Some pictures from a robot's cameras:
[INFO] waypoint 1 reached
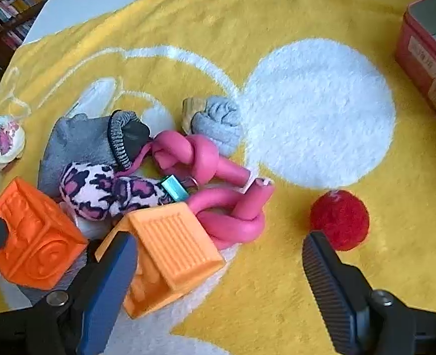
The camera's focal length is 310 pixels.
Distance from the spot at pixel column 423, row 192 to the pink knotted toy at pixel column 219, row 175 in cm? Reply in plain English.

Somewhere around 15.9 centimeters.

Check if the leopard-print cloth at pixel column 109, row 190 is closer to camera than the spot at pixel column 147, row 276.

No

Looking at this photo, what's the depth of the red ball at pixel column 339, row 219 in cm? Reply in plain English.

Roughly 17.6 centimeters.

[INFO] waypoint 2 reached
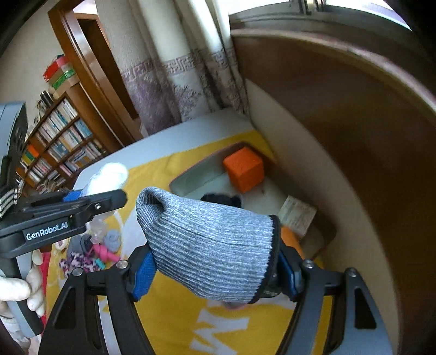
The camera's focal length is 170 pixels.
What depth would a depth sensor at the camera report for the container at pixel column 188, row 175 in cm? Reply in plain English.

31.8 centimeters, roughly.

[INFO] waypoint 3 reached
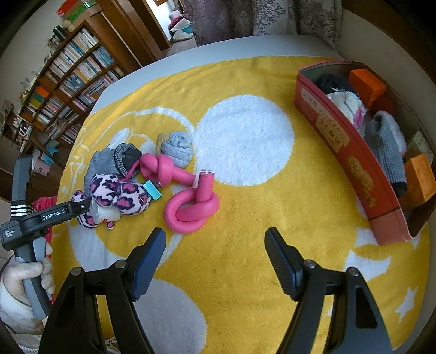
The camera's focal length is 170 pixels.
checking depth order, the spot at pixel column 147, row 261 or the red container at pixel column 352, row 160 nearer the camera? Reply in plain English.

It looks like the spot at pixel column 147, row 261 is nearer.

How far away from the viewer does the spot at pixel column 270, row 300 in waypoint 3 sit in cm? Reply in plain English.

The camera is 13.5 centimeters from the spot at pixel column 270, row 300 in waypoint 3.

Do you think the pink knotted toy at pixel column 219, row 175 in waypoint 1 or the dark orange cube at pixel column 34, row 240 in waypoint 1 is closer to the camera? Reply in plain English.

The dark orange cube is nearer.

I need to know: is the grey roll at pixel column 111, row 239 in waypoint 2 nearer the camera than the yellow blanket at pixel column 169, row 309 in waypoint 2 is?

No

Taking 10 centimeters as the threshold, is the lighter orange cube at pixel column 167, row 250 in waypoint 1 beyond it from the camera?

Yes

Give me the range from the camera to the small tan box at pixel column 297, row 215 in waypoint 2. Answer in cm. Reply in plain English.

About 20.9 centimeters from the camera.

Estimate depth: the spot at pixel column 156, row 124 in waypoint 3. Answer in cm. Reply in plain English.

About 26.9 centimeters from the camera.

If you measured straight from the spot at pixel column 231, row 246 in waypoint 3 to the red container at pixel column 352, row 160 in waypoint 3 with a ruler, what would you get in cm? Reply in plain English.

My estimate is 16.4 centimeters.

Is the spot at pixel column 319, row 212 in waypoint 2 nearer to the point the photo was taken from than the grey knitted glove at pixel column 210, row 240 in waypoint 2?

No

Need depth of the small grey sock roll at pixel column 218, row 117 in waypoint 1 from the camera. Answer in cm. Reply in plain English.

That's 23.3 centimeters.

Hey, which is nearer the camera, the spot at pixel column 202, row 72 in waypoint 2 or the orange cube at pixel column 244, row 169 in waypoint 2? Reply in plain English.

The orange cube at pixel column 244, row 169 in waypoint 2 is closest.

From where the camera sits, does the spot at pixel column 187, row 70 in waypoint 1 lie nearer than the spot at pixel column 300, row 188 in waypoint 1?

No

